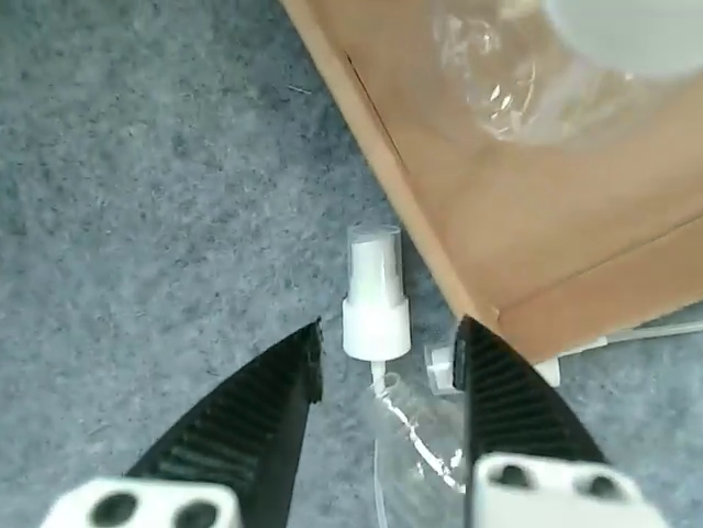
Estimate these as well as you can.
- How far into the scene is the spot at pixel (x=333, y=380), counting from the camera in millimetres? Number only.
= 184
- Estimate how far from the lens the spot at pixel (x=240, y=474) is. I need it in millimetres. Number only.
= 81
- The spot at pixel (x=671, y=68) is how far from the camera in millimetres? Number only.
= 147
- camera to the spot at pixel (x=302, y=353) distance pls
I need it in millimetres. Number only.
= 120
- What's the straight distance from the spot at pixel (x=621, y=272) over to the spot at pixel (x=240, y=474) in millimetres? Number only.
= 127
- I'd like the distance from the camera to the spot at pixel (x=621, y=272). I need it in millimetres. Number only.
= 152
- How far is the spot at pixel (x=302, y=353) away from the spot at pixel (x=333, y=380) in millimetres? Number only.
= 68
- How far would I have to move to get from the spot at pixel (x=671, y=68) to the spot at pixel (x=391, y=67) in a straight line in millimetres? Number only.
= 83
